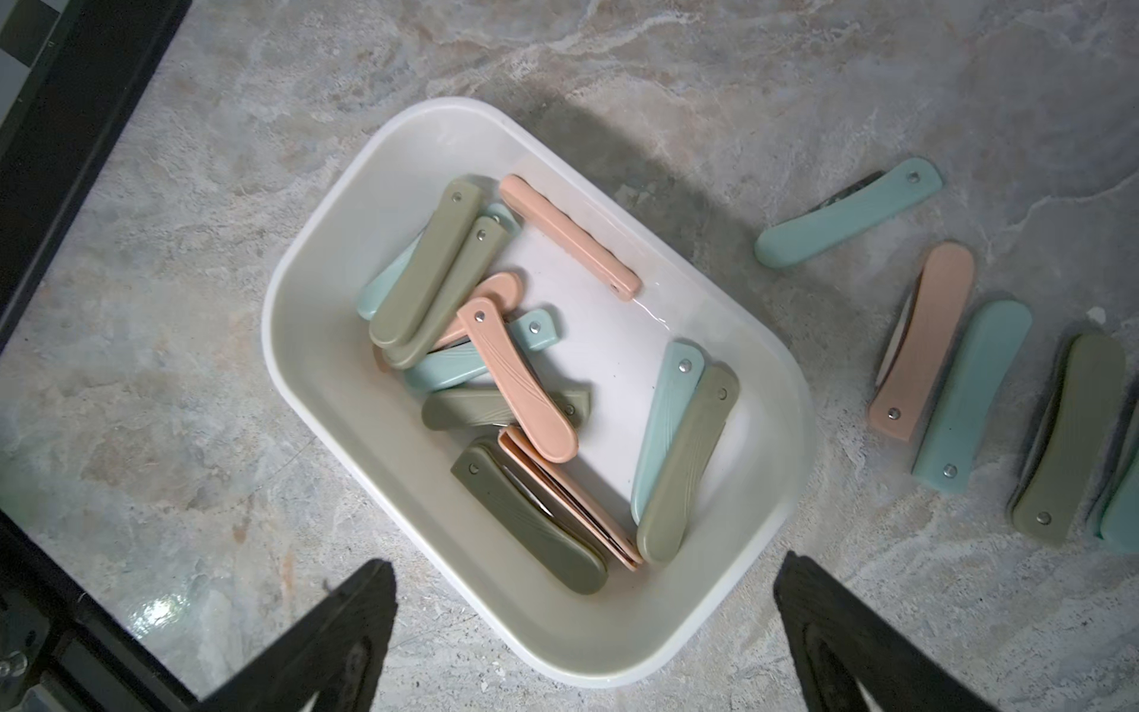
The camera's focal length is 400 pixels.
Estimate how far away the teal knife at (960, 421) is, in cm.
19.4
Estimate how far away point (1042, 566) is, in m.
0.203
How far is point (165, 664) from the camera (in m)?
0.258
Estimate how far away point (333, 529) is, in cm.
24.9
